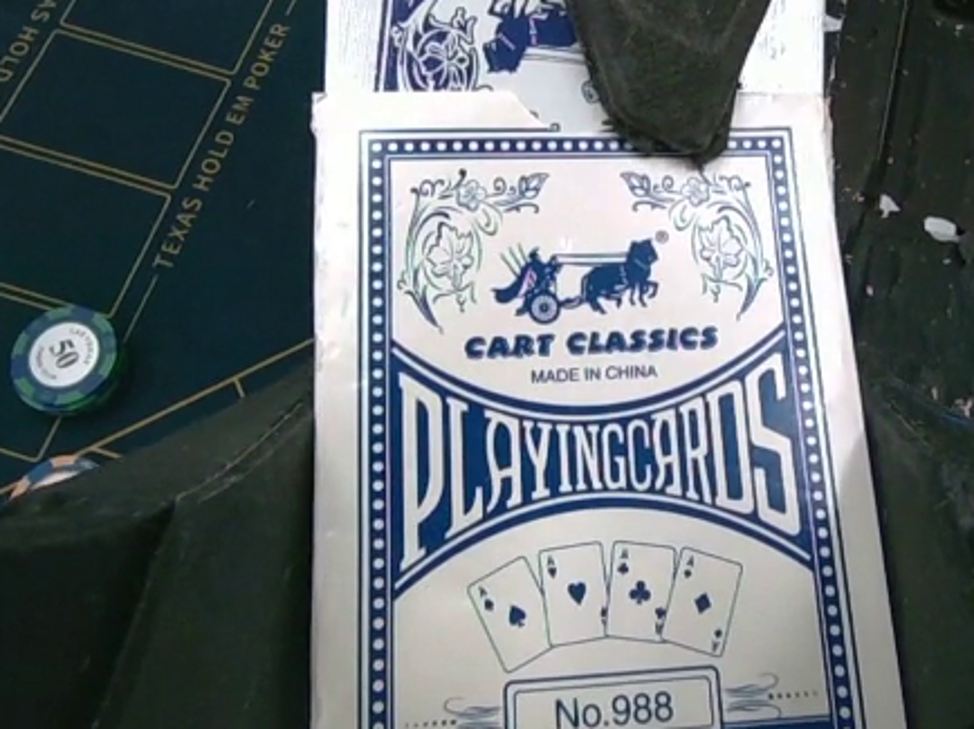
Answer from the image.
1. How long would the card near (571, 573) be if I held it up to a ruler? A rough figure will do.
1 centimetre
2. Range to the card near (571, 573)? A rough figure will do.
9 centimetres
